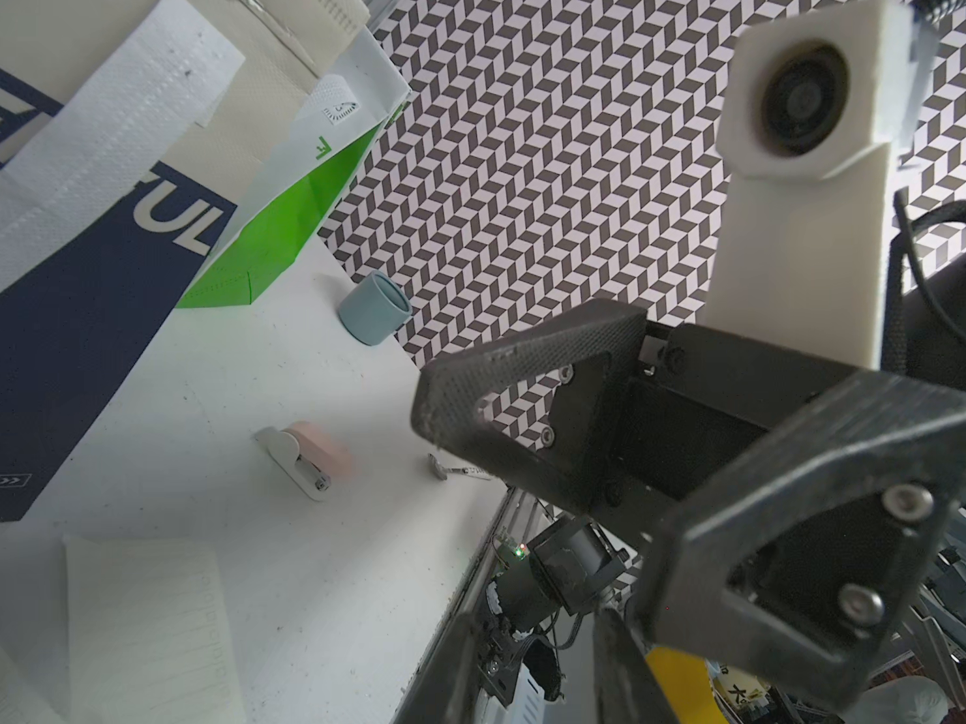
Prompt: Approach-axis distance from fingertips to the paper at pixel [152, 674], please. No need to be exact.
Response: approximately 7 cm

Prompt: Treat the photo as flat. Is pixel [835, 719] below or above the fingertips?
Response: below

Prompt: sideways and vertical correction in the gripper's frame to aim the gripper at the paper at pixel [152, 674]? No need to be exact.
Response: left by 18 cm, then down by 13 cm

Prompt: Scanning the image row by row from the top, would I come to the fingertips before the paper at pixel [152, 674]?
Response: yes

